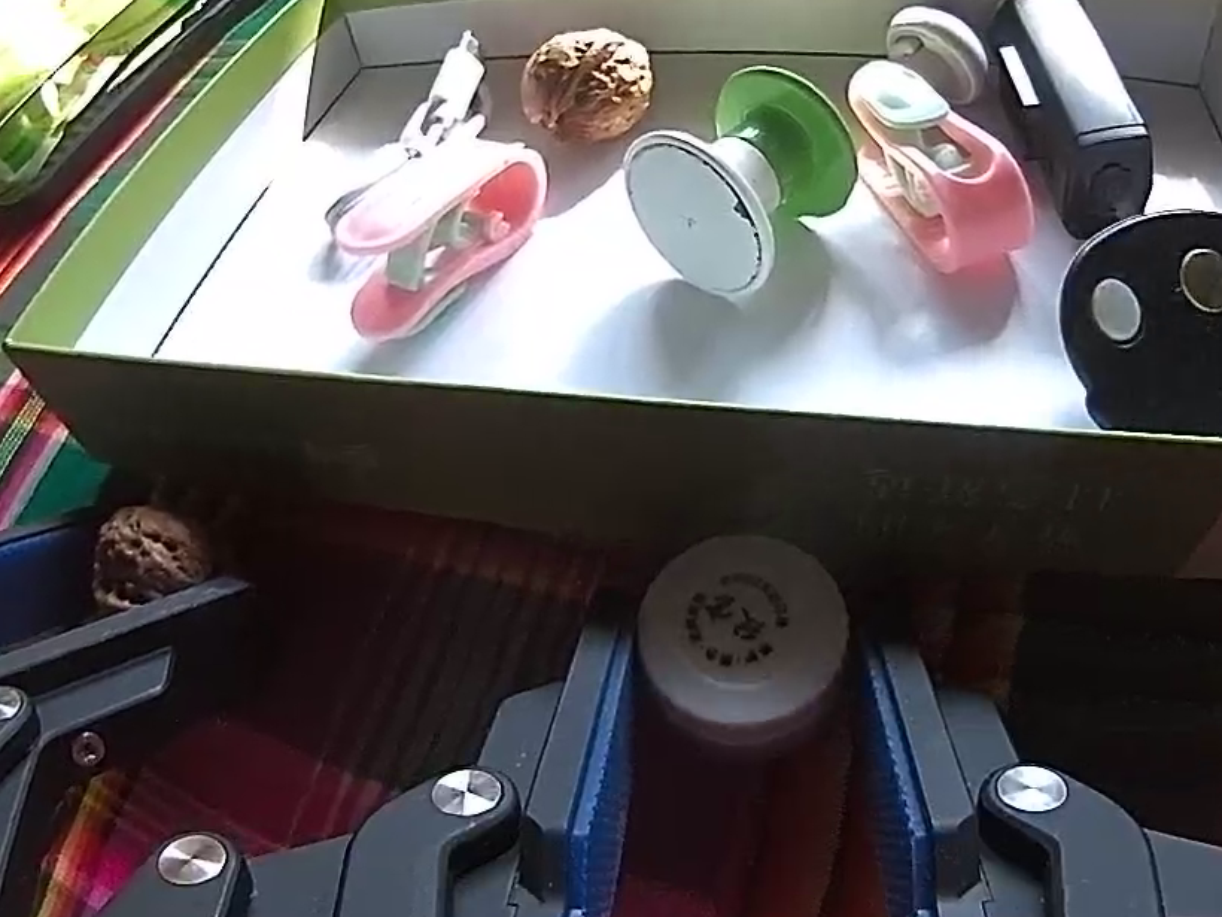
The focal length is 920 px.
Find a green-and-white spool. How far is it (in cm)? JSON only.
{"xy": [735, 199], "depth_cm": 15.0}
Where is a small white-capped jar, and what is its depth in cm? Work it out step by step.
Pixel: (741, 638)
Edge pixels: (637, 644), (850, 644)
Span in the image = 850 - 637 = 213 px
Actual span ~ 2.6 cm
Distance = focal length * actual span / span in the image = 920 * 2.6 / 213 = 11.2 cm
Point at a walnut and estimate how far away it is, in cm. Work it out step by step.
Pixel: (586, 79)
Edge pixels: (520, 87), (653, 87)
Span in the image = 653 - 520 = 133 px
Actual span ~ 3.0 cm
Distance = focal length * actual span / span in the image = 920 * 3.0 / 133 = 20.8 cm
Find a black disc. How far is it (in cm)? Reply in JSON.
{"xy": [1182, 318], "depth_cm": 13.8}
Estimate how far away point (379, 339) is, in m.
0.17
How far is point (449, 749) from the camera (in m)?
0.12
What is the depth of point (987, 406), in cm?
15.3
